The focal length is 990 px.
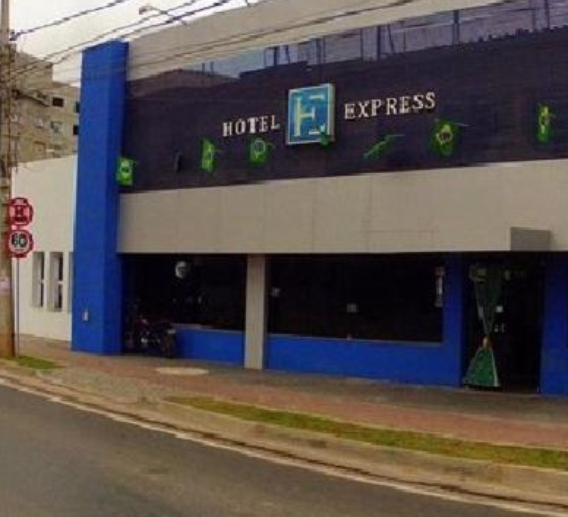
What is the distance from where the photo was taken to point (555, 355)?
50.3 ft

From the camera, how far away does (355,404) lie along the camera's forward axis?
1439 centimetres

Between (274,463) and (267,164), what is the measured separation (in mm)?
9731

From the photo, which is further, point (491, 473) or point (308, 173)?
point (308, 173)

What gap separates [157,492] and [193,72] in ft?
45.5

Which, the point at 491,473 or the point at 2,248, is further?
the point at 2,248

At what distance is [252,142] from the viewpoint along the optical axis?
19.6 m

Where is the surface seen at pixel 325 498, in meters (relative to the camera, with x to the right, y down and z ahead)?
(0.37, 2.11, 8.64)

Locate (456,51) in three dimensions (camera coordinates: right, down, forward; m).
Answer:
(2.86, -3.44, 16.31)

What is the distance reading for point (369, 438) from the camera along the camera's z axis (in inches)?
435

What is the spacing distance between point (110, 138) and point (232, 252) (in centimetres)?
490

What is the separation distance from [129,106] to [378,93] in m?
7.49

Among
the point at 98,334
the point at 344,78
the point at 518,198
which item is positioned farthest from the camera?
the point at 98,334

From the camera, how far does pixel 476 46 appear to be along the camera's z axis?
630 inches

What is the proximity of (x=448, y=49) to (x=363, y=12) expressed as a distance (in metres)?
2.02

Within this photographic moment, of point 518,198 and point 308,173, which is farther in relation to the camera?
point 308,173

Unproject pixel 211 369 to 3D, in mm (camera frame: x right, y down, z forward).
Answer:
(-1422, 2192, 19530)

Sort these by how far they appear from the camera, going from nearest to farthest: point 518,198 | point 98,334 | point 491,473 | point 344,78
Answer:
point 491,473, point 518,198, point 344,78, point 98,334

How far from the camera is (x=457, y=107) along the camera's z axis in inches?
639

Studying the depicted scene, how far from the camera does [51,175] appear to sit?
27.1 metres

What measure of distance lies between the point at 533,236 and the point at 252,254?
22.5 ft

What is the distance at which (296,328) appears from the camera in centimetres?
1957

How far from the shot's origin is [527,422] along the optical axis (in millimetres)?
12515
